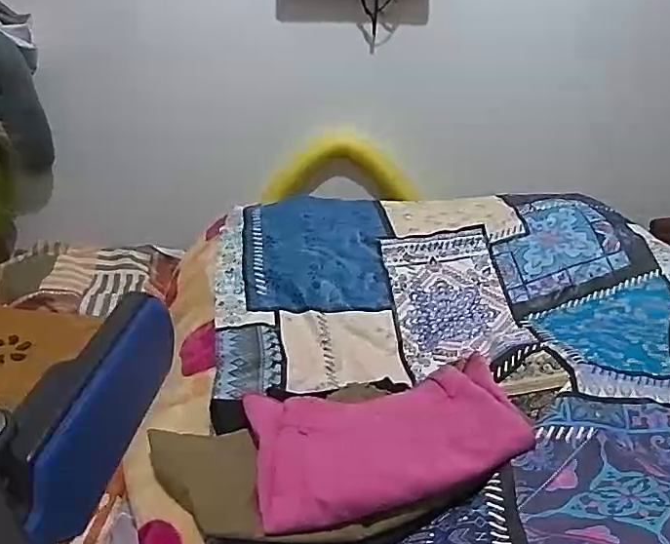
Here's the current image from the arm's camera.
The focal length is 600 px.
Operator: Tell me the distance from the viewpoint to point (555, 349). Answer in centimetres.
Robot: 63.4
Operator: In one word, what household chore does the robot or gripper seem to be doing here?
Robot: Folding
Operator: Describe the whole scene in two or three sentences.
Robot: A pink folded cloth lies on top of an olive-brown one, on a surface spread with a patchwork cover in blue, cream and purple patterns. A yellow arch-shaped object stands behind it against a plain pale wall. A blue and black part, probably of the gripper, juts in at the left.
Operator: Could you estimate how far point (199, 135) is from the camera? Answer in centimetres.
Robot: 162.6
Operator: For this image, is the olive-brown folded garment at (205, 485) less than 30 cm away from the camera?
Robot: No.
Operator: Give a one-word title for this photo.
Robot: Laundry
